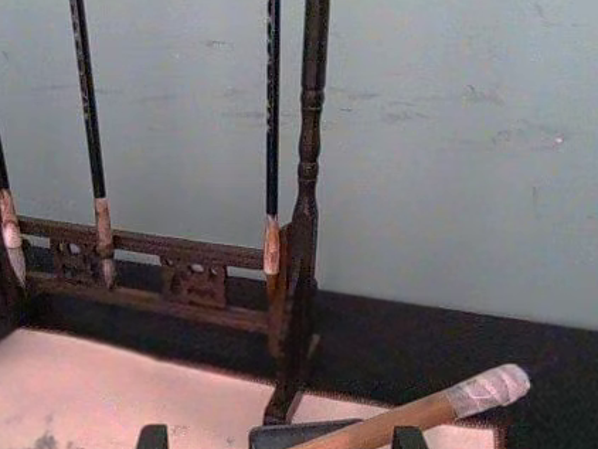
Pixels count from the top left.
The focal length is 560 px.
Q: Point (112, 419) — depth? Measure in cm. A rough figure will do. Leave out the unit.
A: 36
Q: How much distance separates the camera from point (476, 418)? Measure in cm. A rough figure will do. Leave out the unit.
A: 37
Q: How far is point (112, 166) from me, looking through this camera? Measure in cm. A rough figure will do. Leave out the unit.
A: 56
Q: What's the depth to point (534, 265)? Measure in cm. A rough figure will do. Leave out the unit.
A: 48
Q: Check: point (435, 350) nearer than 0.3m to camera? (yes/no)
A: no
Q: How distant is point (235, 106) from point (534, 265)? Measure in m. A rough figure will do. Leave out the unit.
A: 0.29
